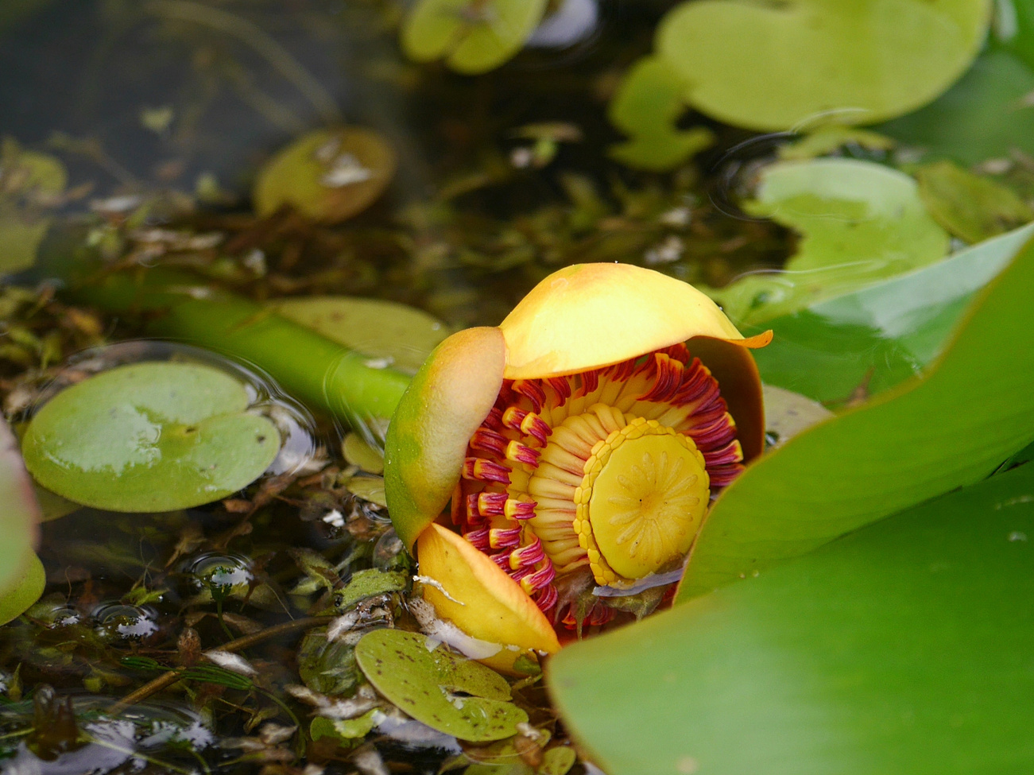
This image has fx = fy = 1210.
The breadth of the yellow water lily flower at (x=570, y=448) is about 3.3 centimeters.
The span of the green floating leaf at (x=150, y=439) along its longest direction is 2.6 centimeters.
From the image, the width of the yellow stigmatic disc at (x=640, y=501) is estimated at 1.3 centimeters.
